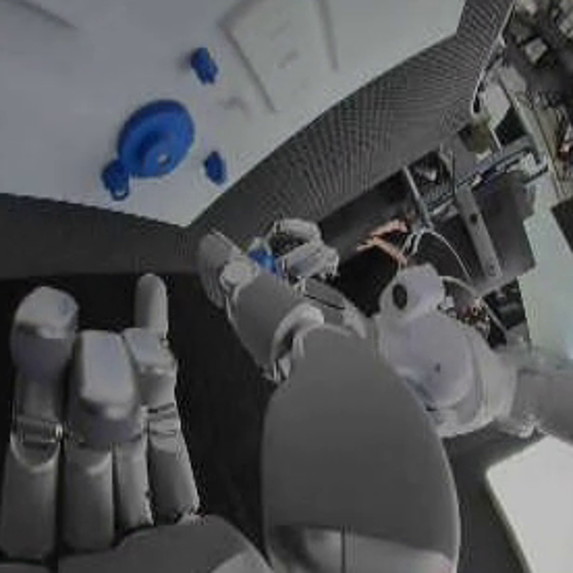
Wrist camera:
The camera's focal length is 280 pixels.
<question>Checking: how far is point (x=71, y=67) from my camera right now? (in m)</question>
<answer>0.106</answer>
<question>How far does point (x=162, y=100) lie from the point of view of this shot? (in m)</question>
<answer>0.170</answer>
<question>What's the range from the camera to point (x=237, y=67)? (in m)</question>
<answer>0.187</answer>
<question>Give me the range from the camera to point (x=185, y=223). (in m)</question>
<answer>0.348</answer>
